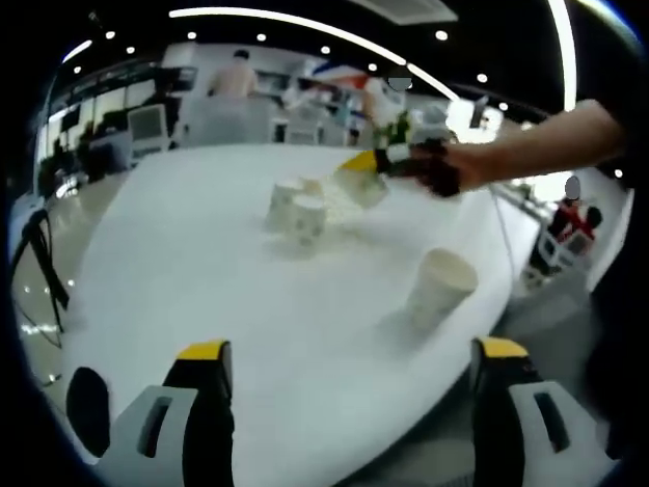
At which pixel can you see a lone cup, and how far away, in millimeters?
(438, 287), 203 millimeters

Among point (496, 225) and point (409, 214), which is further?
point (496, 225)

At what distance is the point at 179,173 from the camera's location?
0.567 metres

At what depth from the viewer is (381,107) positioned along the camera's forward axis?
4.651ft

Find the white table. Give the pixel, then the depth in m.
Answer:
(177, 264), 0.273 m

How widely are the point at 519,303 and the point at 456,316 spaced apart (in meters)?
0.174

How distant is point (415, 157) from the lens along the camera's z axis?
292 millimetres

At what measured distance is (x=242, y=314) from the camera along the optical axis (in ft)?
0.769

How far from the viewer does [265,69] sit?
350.5 centimetres

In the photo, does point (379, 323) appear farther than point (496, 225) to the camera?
No

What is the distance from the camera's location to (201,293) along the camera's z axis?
0.803ft

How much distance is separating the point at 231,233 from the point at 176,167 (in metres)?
0.512

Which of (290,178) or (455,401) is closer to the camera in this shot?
(455,401)

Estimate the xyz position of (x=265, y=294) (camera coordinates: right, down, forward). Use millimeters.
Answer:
(-75, 63, 266)

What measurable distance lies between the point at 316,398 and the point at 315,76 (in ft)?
18.335

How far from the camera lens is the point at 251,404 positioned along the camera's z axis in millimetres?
151

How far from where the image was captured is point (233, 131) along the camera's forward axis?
978 mm

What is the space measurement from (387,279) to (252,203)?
1.071 feet

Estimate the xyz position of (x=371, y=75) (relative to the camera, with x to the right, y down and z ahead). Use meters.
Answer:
(1.094, -4.407, 4.449)
